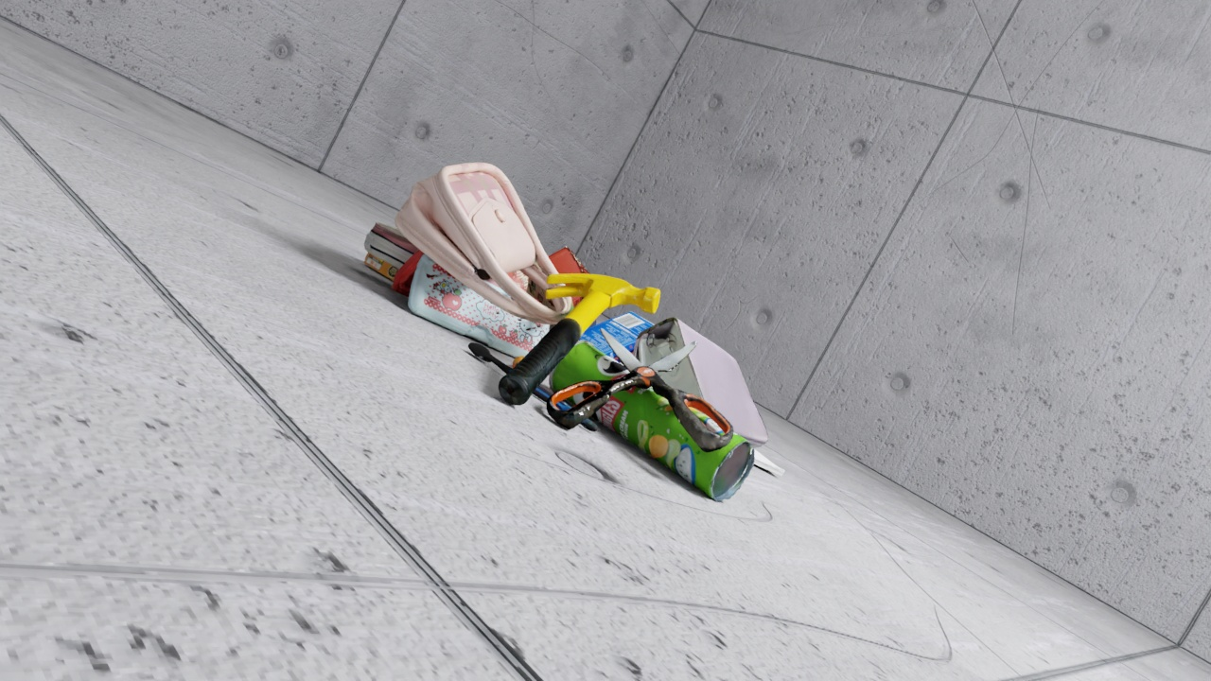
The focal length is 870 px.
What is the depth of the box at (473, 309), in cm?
109.4
